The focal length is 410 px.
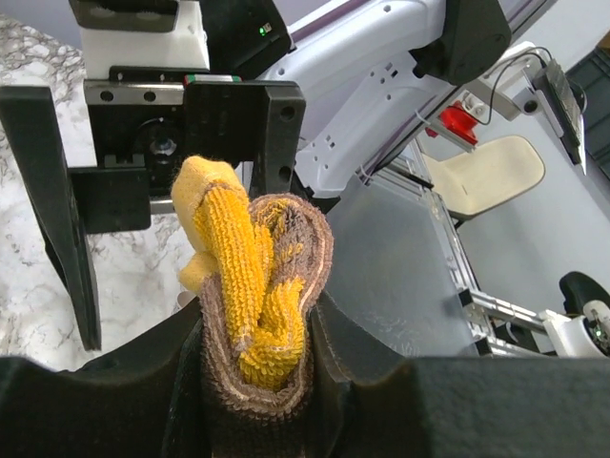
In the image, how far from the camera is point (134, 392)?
0.169 feet

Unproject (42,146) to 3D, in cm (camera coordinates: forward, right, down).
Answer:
(17.5, -11.6, -3.6)

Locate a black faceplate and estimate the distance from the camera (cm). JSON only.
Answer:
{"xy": [242, 114], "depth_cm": 21.9}

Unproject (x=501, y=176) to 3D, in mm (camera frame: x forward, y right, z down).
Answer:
(1884, 873, -231)

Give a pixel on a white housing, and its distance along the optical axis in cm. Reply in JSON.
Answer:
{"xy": [144, 48], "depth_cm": 18.9}

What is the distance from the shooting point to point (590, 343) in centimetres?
83.0

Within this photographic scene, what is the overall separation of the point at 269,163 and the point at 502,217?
7.669ft

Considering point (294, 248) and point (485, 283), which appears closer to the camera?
point (294, 248)

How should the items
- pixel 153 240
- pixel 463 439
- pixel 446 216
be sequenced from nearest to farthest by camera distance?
pixel 463 439, pixel 153 240, pixel 446 216

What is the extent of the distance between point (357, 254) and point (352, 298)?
10.6 centimetres

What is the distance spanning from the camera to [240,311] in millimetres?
105

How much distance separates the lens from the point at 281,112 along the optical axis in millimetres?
213

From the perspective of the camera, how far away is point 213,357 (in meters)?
0.10

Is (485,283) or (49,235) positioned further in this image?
(485,283)

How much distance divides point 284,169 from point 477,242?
234.9cm

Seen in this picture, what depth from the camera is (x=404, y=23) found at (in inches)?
12.94

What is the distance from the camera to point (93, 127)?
0.21 meters

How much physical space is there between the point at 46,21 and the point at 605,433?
80.8 centimetres

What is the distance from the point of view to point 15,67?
0.55 metres
